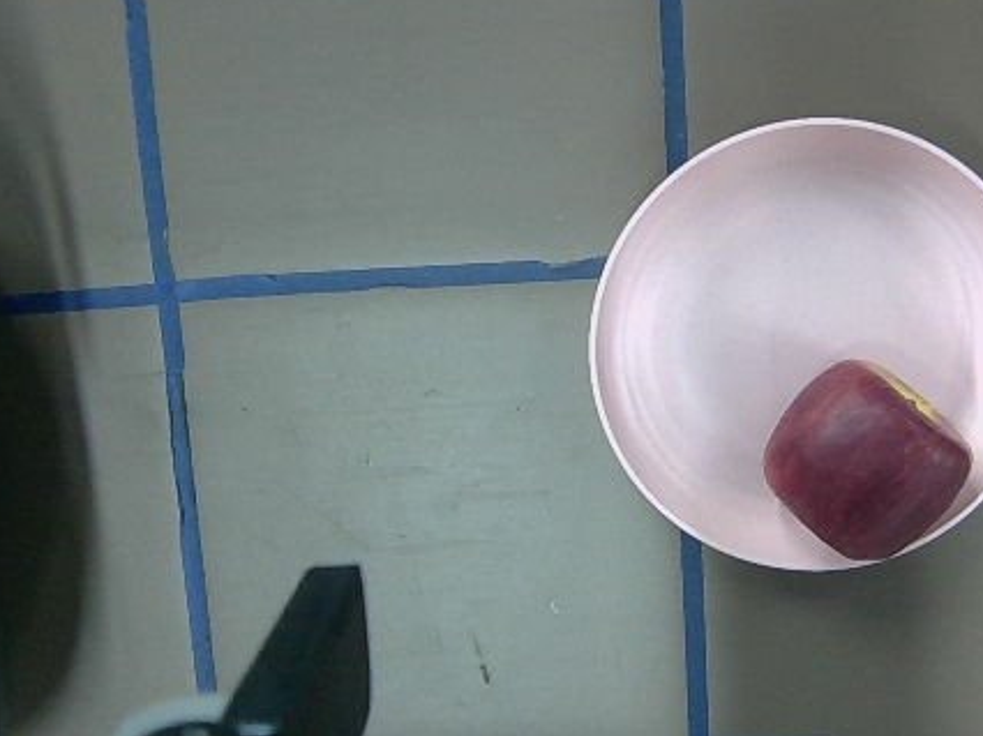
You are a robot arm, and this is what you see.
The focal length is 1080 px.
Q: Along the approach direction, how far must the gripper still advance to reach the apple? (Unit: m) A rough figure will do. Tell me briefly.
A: Approximately 0.25 metres.
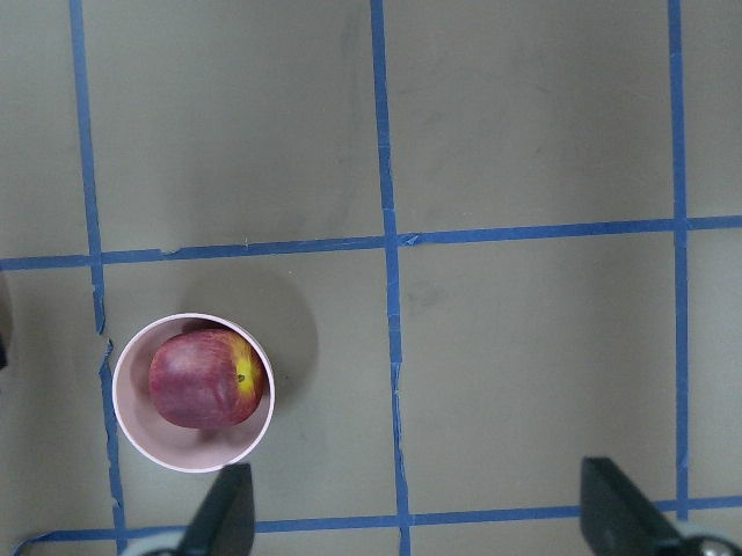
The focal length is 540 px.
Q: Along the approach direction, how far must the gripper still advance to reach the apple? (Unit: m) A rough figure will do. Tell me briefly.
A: Approximately 0.21 metres.
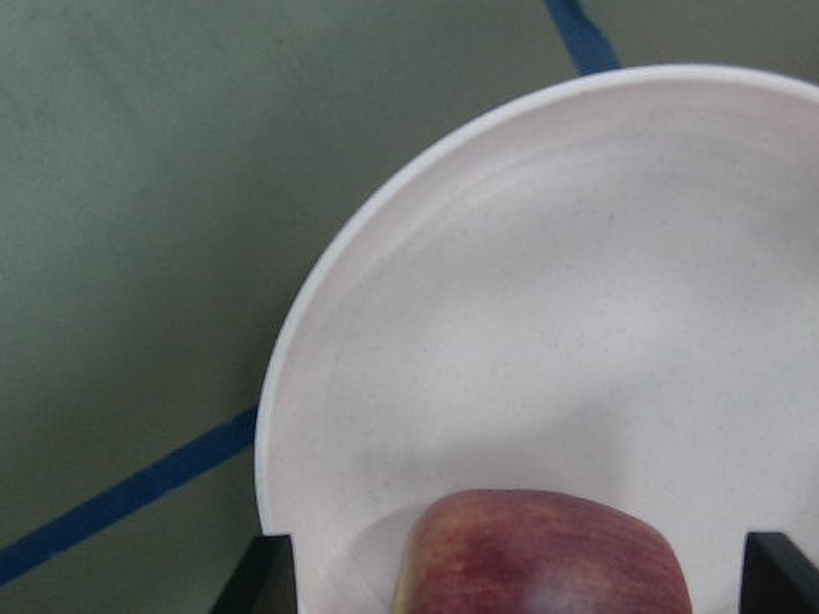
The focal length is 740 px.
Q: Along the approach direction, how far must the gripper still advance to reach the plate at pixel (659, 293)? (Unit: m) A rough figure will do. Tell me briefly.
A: Approximately 0.05 metres.
